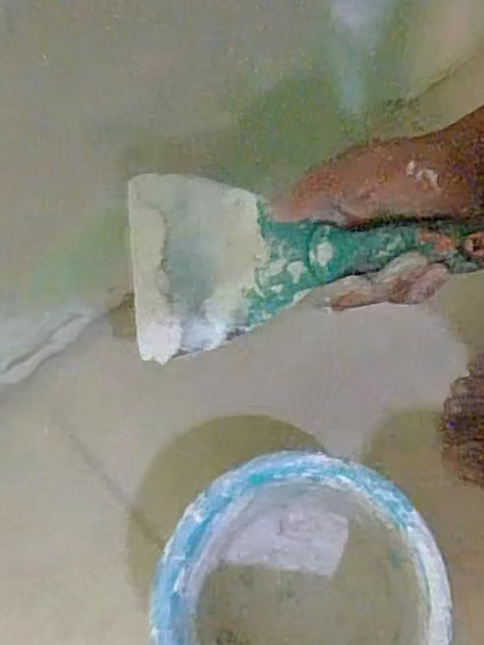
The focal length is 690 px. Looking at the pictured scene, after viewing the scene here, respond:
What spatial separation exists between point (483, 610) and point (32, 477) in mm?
322

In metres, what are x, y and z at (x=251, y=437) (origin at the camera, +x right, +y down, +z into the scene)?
(0.009, 0.082, 0.520)

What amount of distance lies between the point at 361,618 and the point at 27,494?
24.3cm

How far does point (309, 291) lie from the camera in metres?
0.37

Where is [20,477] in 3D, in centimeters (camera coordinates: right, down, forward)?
(-15.4, 10.6, 51.5)

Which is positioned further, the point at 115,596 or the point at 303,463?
the point at 115,596

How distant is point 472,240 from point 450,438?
178mm

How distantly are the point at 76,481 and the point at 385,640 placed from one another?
23.3cm

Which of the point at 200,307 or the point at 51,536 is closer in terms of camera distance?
the point at 200,307

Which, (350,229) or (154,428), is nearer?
(350,229)

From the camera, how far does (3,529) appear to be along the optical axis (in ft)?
1.66

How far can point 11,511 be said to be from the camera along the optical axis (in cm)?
50.9

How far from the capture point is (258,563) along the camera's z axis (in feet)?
1.55

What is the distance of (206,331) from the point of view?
36.9cm

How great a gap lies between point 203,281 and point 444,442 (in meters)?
0.23

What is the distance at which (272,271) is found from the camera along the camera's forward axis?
37.1cm

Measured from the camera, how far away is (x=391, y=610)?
0.44 metres

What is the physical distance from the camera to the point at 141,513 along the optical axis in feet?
1.66

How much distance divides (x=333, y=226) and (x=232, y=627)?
0.26 m

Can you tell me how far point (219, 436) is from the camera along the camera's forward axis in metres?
0.52

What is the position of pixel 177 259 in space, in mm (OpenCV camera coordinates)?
(-33, -35, 368)
